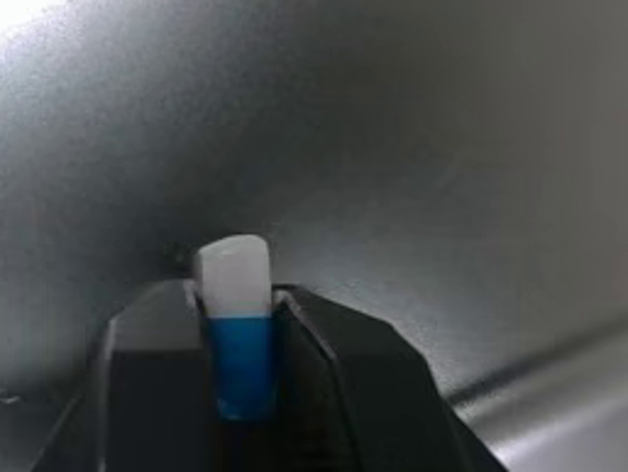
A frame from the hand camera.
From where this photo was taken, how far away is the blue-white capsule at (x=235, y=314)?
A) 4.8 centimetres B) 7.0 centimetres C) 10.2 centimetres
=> C)
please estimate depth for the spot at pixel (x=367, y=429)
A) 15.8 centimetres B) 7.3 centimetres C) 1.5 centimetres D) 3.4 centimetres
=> B)
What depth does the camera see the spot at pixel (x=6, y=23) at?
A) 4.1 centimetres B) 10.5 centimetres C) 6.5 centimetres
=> B)
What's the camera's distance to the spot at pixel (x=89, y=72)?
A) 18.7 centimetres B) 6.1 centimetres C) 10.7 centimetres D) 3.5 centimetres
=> C)
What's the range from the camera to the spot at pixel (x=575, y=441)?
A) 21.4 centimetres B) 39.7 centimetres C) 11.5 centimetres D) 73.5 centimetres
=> C)
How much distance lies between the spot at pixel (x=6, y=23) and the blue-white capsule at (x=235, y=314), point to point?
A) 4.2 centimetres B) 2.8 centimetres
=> A)
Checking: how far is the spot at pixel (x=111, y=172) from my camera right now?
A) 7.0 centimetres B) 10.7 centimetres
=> B)
